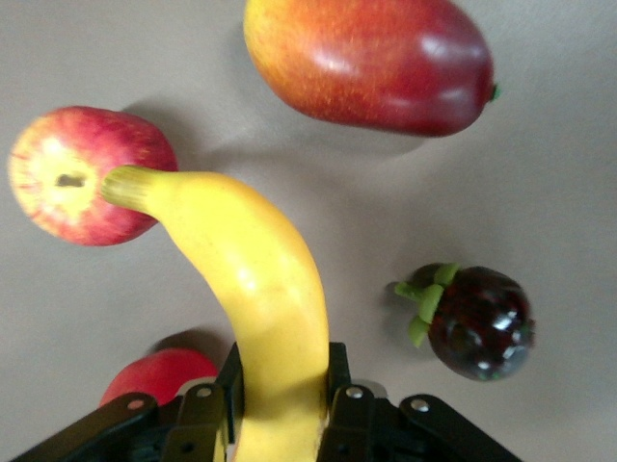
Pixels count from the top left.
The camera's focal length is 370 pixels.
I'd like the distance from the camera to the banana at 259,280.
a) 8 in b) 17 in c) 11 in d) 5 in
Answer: d
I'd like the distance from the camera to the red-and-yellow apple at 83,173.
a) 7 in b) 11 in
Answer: a
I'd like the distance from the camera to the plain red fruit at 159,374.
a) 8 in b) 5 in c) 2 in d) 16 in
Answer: a
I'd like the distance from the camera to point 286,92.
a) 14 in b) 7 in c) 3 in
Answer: b
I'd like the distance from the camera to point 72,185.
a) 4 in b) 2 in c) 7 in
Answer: c
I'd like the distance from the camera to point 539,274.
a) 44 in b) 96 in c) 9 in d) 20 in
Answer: c
